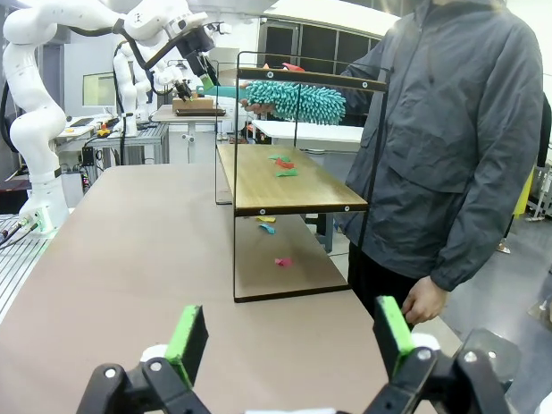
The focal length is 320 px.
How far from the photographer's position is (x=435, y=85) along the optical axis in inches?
20.12

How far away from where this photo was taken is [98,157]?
2.272 metres

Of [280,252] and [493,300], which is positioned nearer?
[280,252]

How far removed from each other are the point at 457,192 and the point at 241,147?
0.493 m

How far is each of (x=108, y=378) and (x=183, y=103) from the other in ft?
8.988

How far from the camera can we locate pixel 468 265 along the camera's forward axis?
46.5cm

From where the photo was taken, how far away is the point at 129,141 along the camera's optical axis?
2.156 meters

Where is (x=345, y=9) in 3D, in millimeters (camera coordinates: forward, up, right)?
(5940, 4274, 1485)

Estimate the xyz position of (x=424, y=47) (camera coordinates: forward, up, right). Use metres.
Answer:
(0.535, 0.316, 0.293)

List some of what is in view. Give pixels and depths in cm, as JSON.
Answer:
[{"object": "shelf", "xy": [290, 185], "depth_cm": 52.7}]

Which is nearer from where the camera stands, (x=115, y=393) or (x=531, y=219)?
(x=115, y=393)

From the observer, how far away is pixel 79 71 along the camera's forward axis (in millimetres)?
4978

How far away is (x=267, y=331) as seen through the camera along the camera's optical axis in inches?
17.22

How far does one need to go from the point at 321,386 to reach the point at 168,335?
0.219 meters

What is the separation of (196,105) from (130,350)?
2.473 meters

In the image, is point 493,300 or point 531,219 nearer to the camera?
point 493,300

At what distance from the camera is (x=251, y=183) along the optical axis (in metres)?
0.527

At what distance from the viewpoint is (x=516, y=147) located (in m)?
0.408
